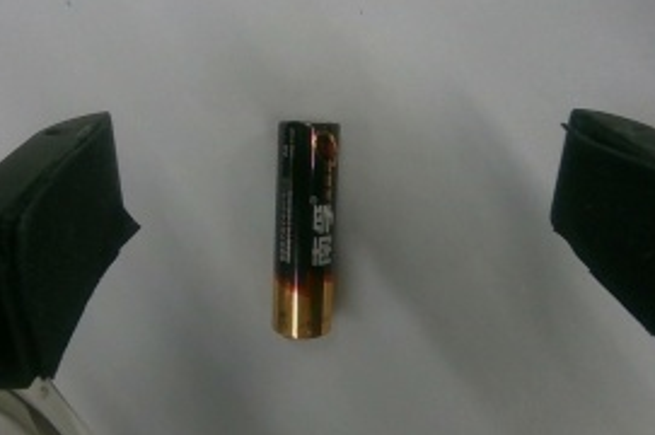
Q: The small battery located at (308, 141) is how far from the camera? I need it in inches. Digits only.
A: 4.5
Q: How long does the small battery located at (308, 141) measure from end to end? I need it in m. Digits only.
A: 0.048
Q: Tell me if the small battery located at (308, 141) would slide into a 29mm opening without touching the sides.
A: Yes
